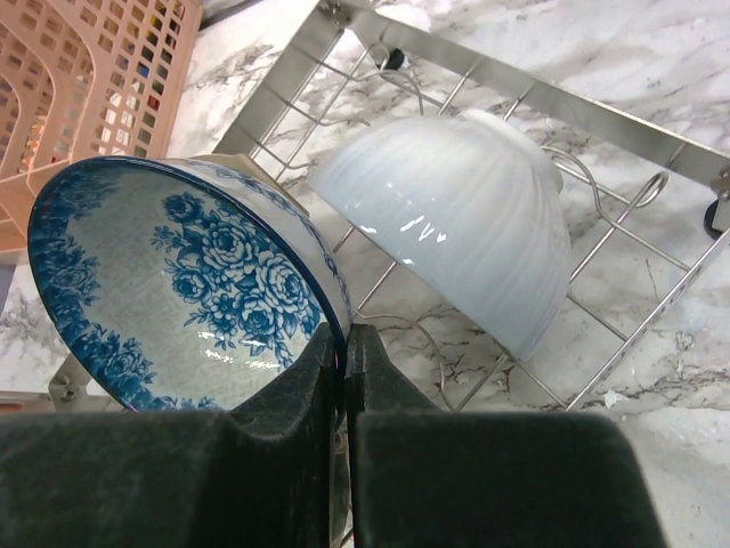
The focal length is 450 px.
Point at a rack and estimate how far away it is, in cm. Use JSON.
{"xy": [483, 77], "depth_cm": 24.8}
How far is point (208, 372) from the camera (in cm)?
18.4
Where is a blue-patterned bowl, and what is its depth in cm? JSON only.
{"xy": [186, 282], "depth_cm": 18.1}
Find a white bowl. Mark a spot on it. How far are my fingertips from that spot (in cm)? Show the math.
Where the fingertips would meet: pixel (346, 331), depth: about 14.9 cm
White bowl: pixel (452, 194), depth: about 13.9 cm
Forward = object depth - fingertip depth = 13.9 - 14.9 = -1.0 cm
Right of the fingertips: about 3.3 cm
Down from the fingertips: about -4.3 cm
Total distance = sqrt(forward^2 + right^2 + down^2) = sqrt((-1.0)^2 + 3.3^2 + (-4.3)^2) = 5.5 cm
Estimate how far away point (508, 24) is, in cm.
31.4
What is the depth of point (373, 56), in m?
0.35
